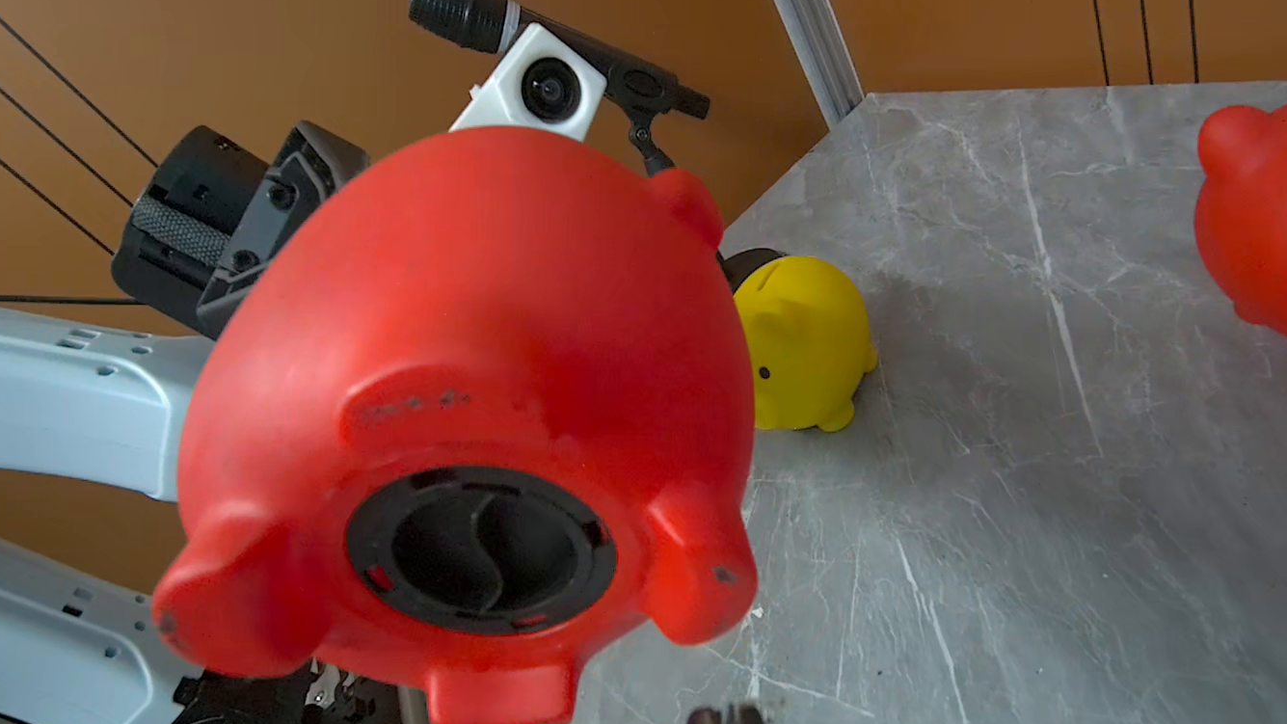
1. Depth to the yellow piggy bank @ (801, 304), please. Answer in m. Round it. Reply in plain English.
From where the picture was taken, the yellow piggy bank @ (801, 304) is about 0.42m away.
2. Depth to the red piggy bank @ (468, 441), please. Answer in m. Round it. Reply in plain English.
From where the picture was taken, the red piggy bank @ (468, 441) is about 0.09m away.
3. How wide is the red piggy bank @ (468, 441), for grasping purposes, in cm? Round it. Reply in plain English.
A gripper closing on the red piggy bank @ (468, 441) needs an opening of about 9cm.
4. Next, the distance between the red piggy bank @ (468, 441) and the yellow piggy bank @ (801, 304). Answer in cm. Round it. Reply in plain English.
distance from the red piggy bank @ (468, 441) to the yellow piggy bank @ (801, 304) is roughly 34cm
